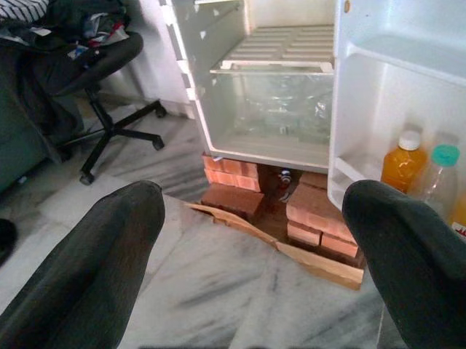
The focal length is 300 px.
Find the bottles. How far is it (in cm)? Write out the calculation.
Position in the image: (402, 161)
Endpoints: (392, 150), (421, 171)
Apparent size = √((421 − 392)² + (171 − 150)²) = 36 px
Actual size ≈ 5.3 cm
Distance = focal length × actual size / apparent size = 300 × 5.3 / 36 = 44.2 cm
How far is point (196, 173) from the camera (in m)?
1.218
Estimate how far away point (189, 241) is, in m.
0.977
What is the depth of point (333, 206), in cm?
74.7
